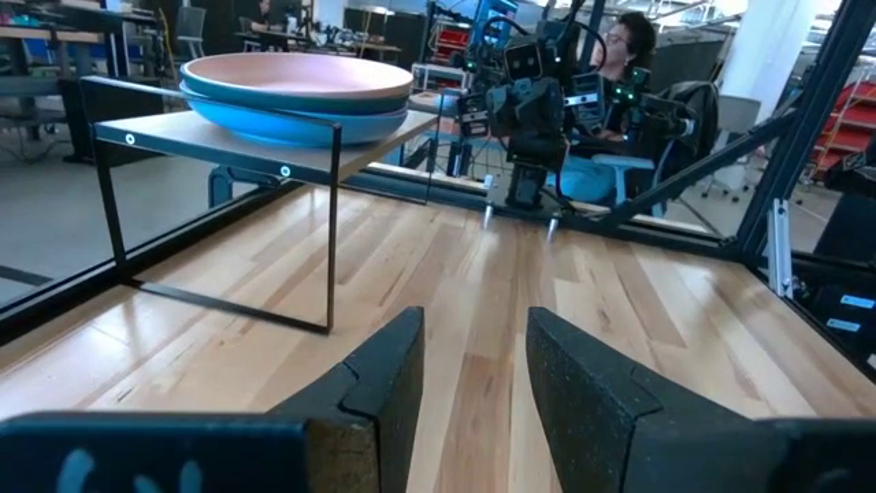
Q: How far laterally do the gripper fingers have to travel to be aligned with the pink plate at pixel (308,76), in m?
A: 0.149m to the left
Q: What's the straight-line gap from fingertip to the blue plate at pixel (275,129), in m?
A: roughly 0.275m
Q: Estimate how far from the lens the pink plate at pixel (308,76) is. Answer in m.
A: roughly 0.459m
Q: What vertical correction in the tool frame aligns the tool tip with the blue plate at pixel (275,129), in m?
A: 0.028m up
